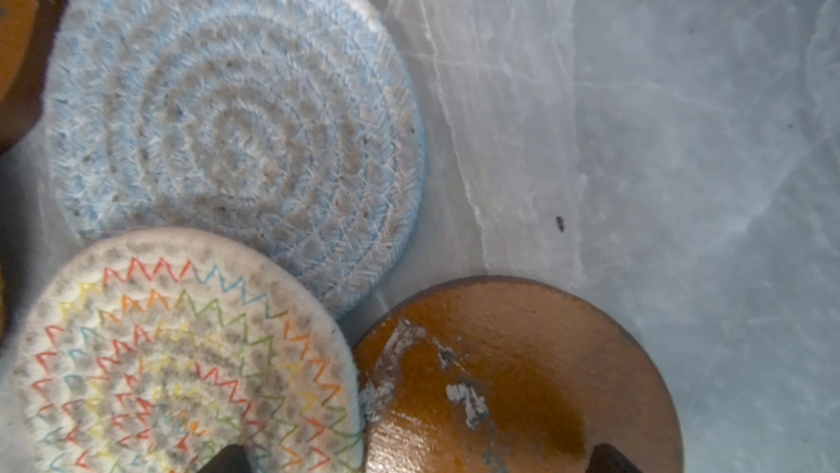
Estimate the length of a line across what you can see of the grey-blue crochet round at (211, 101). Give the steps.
True span ≈ 10.5 cm
Edges: (52, 53), (424, 166)
Apparent span = √((424 − 52)² + (166 − 53)²) = 389 px
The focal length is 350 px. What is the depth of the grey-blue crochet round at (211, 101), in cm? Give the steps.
Depth = focal length × true span / apparent span = 350 × 10.5 / 389 = 9.4 cm
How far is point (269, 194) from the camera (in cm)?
10.0
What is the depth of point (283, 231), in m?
0.101
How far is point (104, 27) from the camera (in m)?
0.095
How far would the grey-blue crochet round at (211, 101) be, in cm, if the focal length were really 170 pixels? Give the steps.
Depth = focal length × true span / apparent span = 170 × 10.5 / 389 = 4.6 cm
